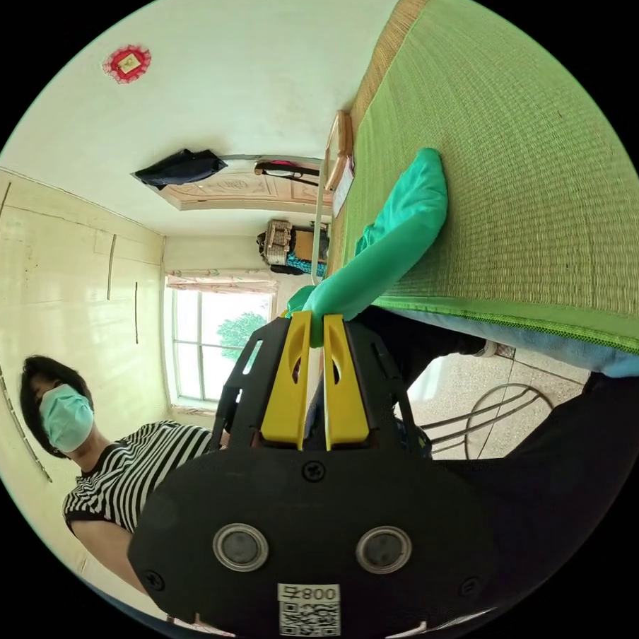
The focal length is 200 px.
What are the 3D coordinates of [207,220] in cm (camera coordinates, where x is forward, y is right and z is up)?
(251.0, -169.8, 150.5)

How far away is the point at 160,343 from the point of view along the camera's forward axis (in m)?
3.324

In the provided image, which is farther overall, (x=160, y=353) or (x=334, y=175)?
(x=160, y=353)

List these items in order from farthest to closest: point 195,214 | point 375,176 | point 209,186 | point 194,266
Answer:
point 194,266
point 195,214
point 209,186
point 375,176

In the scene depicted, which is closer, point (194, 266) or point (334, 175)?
point (334, 175)

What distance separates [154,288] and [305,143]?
370.8cm

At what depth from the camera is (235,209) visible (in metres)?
2.236

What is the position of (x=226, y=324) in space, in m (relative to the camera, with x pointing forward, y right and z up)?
(3.647, -1.824, -0.107)

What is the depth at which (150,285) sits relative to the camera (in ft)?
9.461

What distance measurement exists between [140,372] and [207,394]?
5.259 feet

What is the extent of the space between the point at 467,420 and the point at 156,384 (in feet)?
15.786

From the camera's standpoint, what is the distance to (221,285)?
3333mm

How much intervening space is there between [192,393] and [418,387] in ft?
15.291

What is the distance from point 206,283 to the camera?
330.3 centimetres

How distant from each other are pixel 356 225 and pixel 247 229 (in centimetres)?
286.9

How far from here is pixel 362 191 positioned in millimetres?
653

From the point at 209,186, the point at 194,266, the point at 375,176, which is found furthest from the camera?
the point at 194,266

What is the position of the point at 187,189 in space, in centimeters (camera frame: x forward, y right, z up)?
(170.6, -153.0, 150.7)

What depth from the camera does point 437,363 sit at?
1.000 metres

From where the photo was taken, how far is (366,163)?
602 millimetres

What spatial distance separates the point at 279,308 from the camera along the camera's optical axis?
136.99 inches

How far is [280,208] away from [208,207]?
3.184 ft
